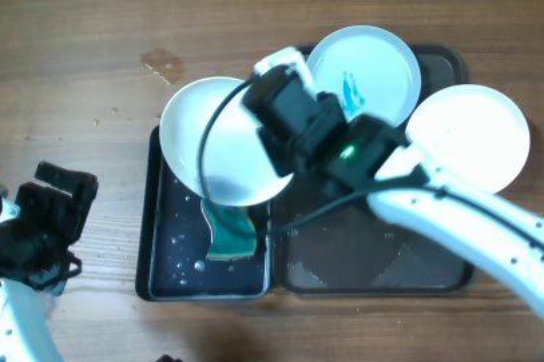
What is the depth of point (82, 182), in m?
0.649
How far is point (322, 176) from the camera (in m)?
0.549
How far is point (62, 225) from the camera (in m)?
0.637
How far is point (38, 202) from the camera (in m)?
0.632
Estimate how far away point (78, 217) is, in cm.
63.6
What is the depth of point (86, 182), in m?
0.648
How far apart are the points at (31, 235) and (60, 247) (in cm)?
5.2
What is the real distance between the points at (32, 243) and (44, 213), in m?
0.058
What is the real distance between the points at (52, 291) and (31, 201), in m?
0.114
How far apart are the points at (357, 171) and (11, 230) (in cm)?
33.3
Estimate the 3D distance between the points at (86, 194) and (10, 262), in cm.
16.5
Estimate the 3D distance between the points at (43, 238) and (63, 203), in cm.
4.5
